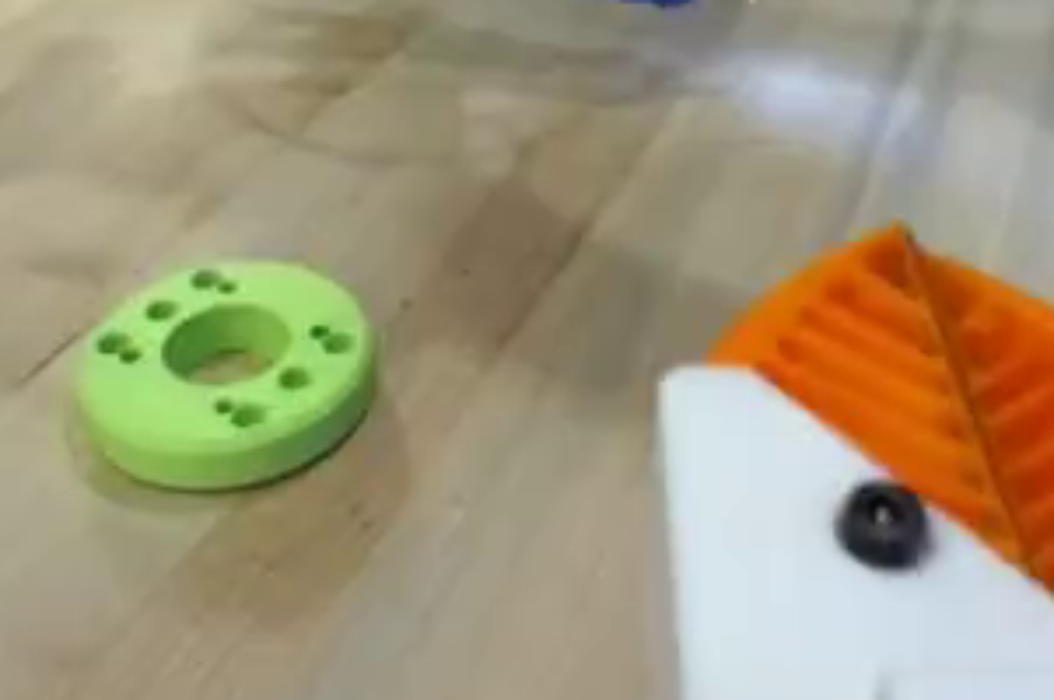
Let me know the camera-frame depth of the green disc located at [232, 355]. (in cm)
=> 41.4
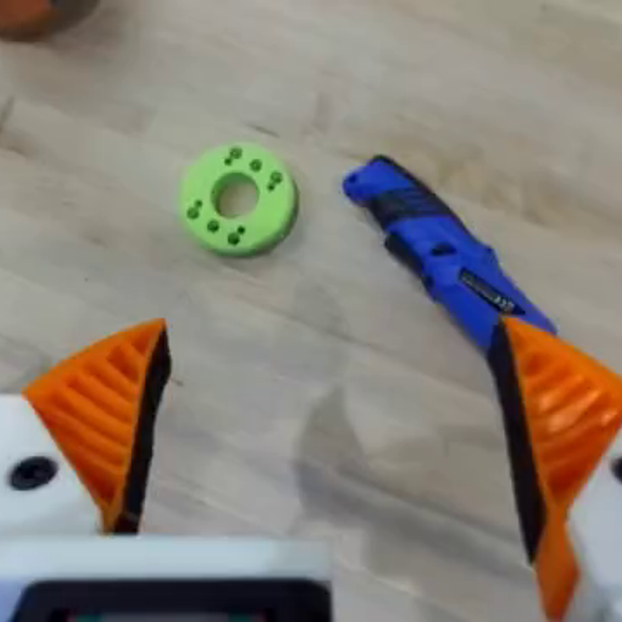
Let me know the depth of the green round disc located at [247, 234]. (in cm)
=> 47.2
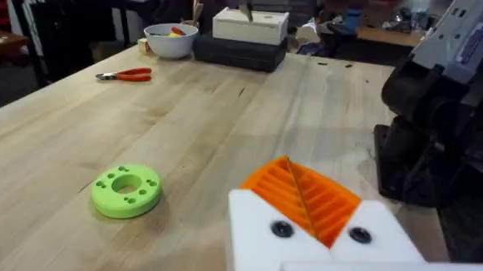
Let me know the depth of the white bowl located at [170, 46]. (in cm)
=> 81.7
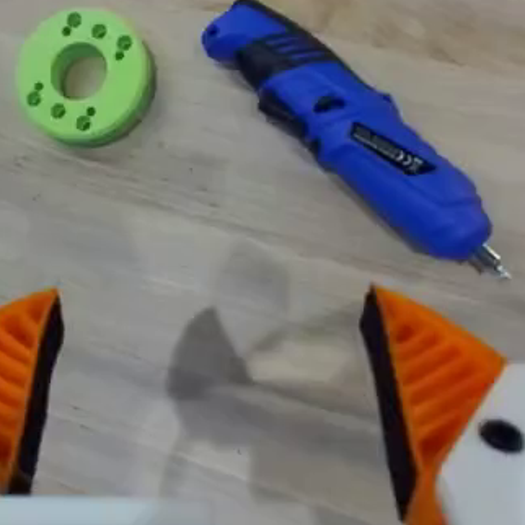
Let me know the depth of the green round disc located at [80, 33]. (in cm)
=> 38.5
